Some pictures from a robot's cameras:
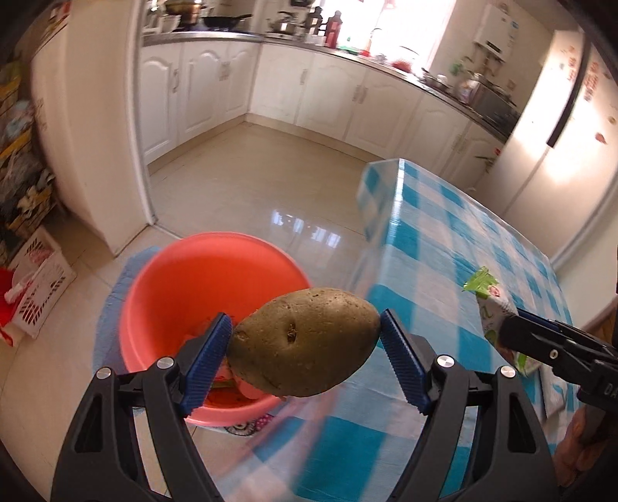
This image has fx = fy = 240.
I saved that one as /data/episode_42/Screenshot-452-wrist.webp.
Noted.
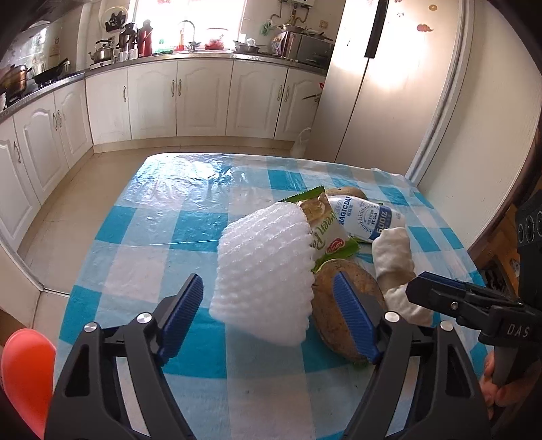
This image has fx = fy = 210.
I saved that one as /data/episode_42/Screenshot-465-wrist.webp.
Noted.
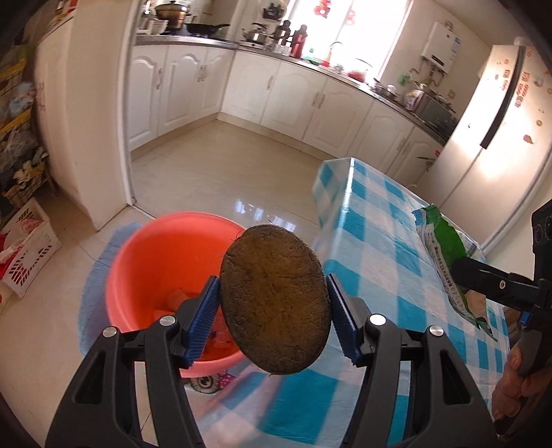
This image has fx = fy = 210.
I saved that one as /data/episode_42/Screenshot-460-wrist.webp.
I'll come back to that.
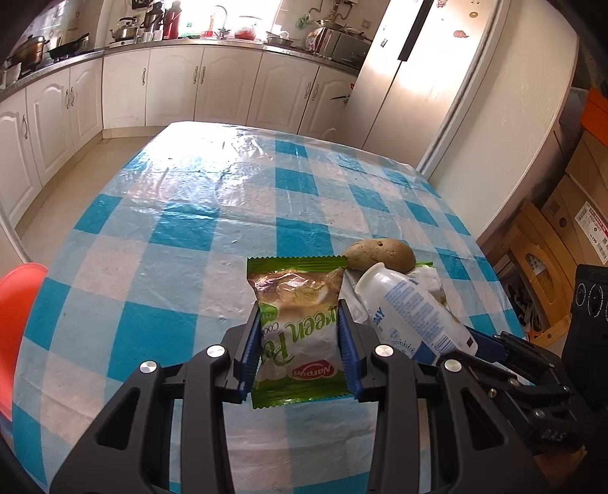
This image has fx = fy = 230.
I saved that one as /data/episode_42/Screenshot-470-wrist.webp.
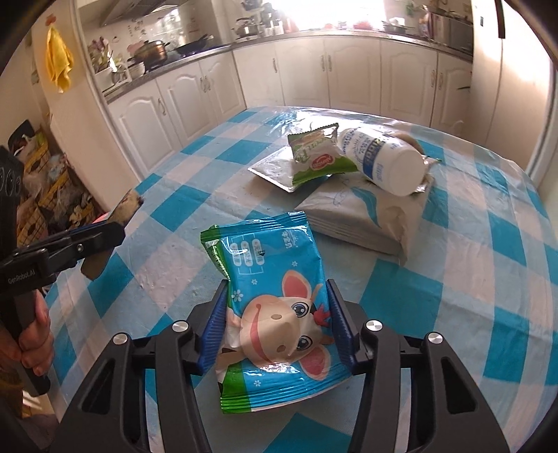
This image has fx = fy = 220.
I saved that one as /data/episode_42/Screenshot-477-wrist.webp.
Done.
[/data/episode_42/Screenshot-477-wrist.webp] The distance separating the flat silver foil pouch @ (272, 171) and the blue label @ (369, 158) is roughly 0.099 metres.
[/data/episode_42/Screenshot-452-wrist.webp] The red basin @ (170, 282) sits 0.259 metres from the camera.
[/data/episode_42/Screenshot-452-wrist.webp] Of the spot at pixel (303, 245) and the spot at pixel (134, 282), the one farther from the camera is the spot at pixel (303, 245).
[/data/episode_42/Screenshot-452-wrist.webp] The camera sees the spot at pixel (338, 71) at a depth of 1.286 metres.
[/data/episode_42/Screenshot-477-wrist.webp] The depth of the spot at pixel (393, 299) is 0.119 metres.
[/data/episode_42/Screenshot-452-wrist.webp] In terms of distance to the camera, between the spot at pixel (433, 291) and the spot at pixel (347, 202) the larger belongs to the spot at pixel (347, 202).
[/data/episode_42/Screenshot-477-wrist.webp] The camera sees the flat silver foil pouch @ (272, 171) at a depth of 0.207 metres.
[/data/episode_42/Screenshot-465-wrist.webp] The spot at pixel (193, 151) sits 1.475 metres from the camera.
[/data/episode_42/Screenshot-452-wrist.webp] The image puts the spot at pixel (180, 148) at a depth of 1.176 metres.
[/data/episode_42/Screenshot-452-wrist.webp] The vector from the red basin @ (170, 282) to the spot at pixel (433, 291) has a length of 0.297 metres.
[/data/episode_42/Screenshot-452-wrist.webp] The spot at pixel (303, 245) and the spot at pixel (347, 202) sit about 0.452 metres from each other.
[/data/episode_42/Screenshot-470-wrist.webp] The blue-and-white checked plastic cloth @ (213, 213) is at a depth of 0.211 metres.
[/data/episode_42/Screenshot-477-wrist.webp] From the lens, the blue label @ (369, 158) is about 0.141 metres away.
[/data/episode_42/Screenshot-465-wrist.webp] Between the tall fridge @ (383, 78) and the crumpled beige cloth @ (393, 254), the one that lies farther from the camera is the tall fridge.
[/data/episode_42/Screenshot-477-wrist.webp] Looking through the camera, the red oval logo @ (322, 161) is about 0.173 metres away.
